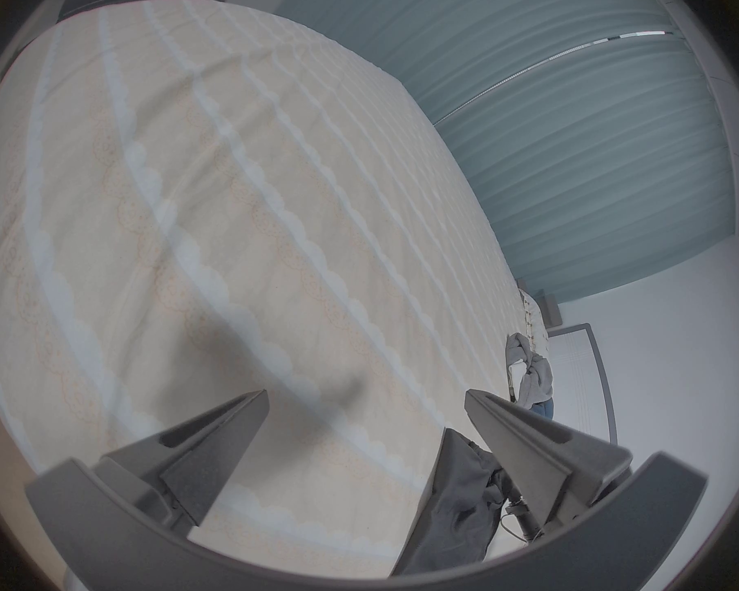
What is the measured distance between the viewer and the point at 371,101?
14.57 inches

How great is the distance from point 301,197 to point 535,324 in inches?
54.83

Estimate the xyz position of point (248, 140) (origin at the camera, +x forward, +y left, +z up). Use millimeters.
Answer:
(138, 102, 131)

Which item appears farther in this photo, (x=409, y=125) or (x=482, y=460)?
(x=409, y=125)

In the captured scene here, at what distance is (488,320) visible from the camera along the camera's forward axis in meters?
0.470

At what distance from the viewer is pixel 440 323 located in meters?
0.280

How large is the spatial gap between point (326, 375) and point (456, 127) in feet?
4.991

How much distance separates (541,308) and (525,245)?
22.85 inches

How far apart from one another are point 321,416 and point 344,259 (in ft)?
0.413

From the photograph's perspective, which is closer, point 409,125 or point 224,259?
point 224,259

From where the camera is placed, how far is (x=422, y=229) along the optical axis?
0.320 m

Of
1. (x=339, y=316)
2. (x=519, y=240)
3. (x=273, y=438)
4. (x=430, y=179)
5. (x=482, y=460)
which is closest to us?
(x=273, y=438)

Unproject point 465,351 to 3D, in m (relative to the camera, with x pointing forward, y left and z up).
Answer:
(0.320, -0.155, -0.091)

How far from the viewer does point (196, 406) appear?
80 mm

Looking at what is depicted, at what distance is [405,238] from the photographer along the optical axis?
27.2 cm

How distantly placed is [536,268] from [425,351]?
5.646 feet

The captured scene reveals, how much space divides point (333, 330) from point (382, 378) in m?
0.064

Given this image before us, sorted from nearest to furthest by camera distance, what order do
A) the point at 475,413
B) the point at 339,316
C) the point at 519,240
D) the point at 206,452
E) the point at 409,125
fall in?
1. the point at 206,452
2. the point at 475,413
3. the point at 339,316
4. the point at 409,125
5. the point at 519,240

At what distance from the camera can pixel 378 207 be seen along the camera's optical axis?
0.246 m

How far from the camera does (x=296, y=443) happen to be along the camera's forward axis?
0.363 ft

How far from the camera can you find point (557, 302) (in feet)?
4.860

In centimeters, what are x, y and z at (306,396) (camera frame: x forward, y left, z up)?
(12.6, 4.0, -6.5)

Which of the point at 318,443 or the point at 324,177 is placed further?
the point at 324,177
